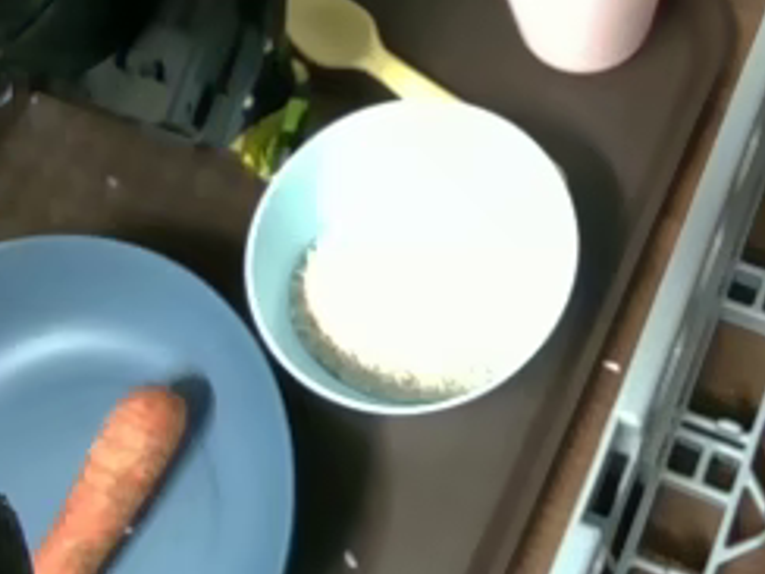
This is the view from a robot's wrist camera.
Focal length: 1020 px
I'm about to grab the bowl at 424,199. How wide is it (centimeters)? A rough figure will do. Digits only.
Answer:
12
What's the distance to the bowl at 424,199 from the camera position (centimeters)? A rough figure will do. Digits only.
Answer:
41
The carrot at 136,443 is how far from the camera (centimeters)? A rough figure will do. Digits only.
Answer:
37
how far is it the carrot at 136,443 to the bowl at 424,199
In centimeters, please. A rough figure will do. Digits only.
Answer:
14
